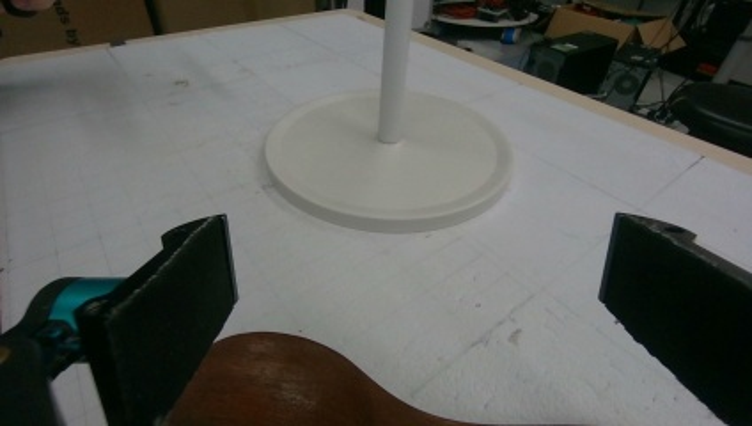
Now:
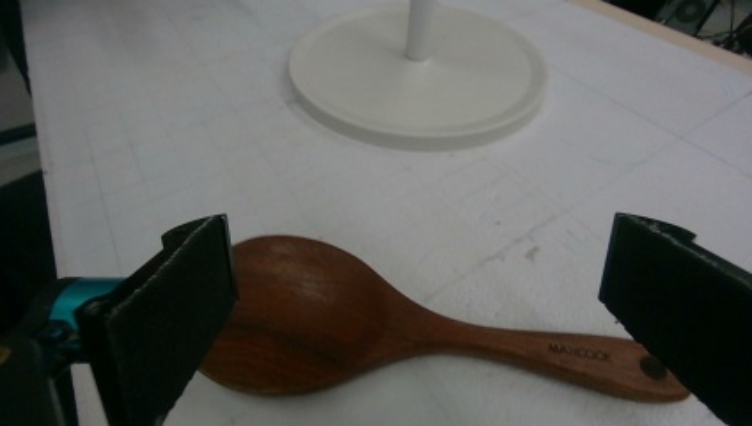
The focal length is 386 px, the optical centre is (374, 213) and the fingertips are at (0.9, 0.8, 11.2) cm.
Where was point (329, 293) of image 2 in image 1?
[310, 395]
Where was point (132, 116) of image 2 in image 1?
[103, 205]
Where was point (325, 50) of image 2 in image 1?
[300, 135]
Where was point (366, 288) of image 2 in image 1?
[349, 387]
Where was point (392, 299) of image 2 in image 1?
[377, 397]
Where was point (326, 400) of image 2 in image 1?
out of view
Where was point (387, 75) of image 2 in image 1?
[361, 158]
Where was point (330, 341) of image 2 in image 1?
out of view
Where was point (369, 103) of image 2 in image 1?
[345, 187]
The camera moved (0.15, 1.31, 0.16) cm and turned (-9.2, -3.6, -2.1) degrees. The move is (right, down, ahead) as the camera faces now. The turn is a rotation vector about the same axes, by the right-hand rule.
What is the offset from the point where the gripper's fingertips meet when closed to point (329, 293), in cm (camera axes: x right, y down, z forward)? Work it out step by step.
Same point in image 1: (310, 395)
Lens distortion: small
Without the rotation = (310, 395) rotated by (9.2, 3.6, 2.1) degrees = (333, 321)
Disparity in y = 321 - 293 = 28 px
Pixels from centre = 321 - 213 = 108 px
Depth = (focal length * move down - pixels from centre * move ahead) / disparity = (386 * 1.31 - 108 * 0.16) / 28 = (505.66 - 17.28) / 28 = 488.38 / 28 = 17.4 cm
Right of the camera = (x - centre x) * depth / focal length = (329 - 374) * 17.4 / 386 = -2.0 cm
Down from the camera = (y - centre y) * depth / focal length = (293 - 213) * 17.4 / 386 = 3.6 cm
From the fingertips = (right, down, depth) - fingertips = (-2.0, 3.6, 17.4) - (0.9, 0.8, 11.2) = (-2.9, 2.8, 6.2) cm
Between the fingers? no
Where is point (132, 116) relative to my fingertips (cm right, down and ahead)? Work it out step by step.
Same point in image 1: (103, 205)
Lens distortion: small
Without the rotation = (103, 205) rotated by (9.2, 3.6, 2.1) degrees = (135, 135)
Disparity in y = 135 - 116 = 19 px
Pixels from centre = 135 - 213 = -78 px
Depth = (focal length * move down - pixels from centre * move ahead) / disparity = (386 * 1.31 - (-78) * 0.16) / 19 = (505.66 - (-12.48)) / 19 = 518.14 / 19 = 27.3 cm
Right of the camera: about -17.3 cm
Down from the camera: about -7.0 cm
From the fingertips = (right, down, depth) - fingertips = (-17.3, -7.0, 27.3) - (0.9, 0.8, 11.2) = (-18.2, -7.8, 16.1) cm
Between the fingers? no
